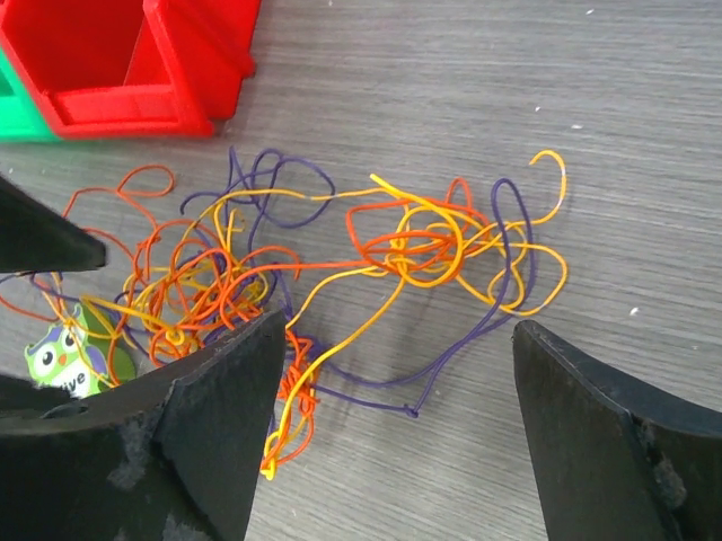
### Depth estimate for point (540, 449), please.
about 11.5 centimeters

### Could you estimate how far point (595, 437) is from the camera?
about 8.2 centimeters

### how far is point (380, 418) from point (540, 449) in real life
about 12.1 centimeters

